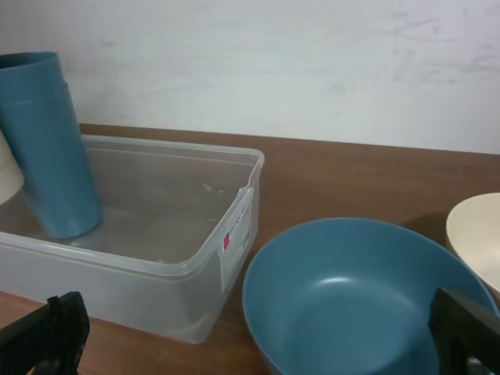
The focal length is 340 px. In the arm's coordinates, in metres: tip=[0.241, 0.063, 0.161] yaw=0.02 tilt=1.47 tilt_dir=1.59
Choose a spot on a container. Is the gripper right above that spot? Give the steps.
Container: pixel (152, 267)
Spot straight below the gripper: below the picture
Gap right in the picture ≈ -0.070 m
Gap up in the picture ≈ 0.103 m
Picture right, in the arm's axes = (cos(yaw), sin(yaw)) = (cos(0.02), sin(0.02)) = (1.000, 0.020)
Picture up, in the arm's axes = (-sin(yaw), cos(yaw)) = (-0.020, 1.000)
Move = gap right × picture right + gap up × picture up = -0.070 × (1.000, 0.020) + 0.103 × (-0.020, 1.000) = (-0.072, 0.102) m
New position = tip + move = (0.241, 0.063) + (-0.072, 0.102) = (0.169, 0.165) m
Length of the move = √((-0.072)² + 0.102²) = 0.125 m
Lined up (within 0.02 m)? 0.125 ≥ 0.02, so no
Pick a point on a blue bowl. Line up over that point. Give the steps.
Blue bowl: pixel (344, 277)
Spot straight below the gripper: below the picture
Gap right in the picture ≈ 0.078 m
Gap up in the picture ≈ 0.163 m
Picture right, in the arm's axes = (cos(yaw), sin(yaw)) = (cos(0.02), sin(0.02)) = (1.000, 0.020)
Picture up, in the arm's axes = (-sin(yaw), cos(yaw)) = (-0.020, 1.000)
Move = gap right × picture right + gap up × picture up = 0.078 × (1.000, 0.020) + 0.163 × (-0.020, 1.000) = (0.075, 0.165) m
New position = tip + move = (0.241, 0.063) + (0.075, 0.165) = (0.316, 0.228) m
Length of the move = √(0.075² + 0.165²) = 0.181 m
Lined up before the move (within 0.02 m)? 0.181 ≥ 0.02, so no
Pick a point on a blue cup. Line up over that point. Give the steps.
Blue cup: pixel (20, 81)
Spot straight below the gripper: below the picture
Gap right in the picture ≈ -0.208 m
Gap up in the picture ≈ 0.244 m
Picture right, in the arm's axes = (cos(yaw), sin(yaw)) = (cos(0.02), sin(0.02)) = (1.000, 0.020)
Picture up, in the arm's axes = (-sin(yaw), cos(yaw)) = (-0.020, 1.000)
Move = gap right × picture right + gap up × picture up = -0.208 × (1.000, 0.020) + 0.244 × (-0.020, 1.000) = (-0.213, 0.240) m
New position = tip + move = (0.241, 0.063) + (-0.213, 0.240) = (0.028, 0.303) m
Length of the move = √((-0.213)² + 0.240²) = 0.321 m
Lined up before the move (within 0.02 m)? 0.321 ≥ 0.02, so no
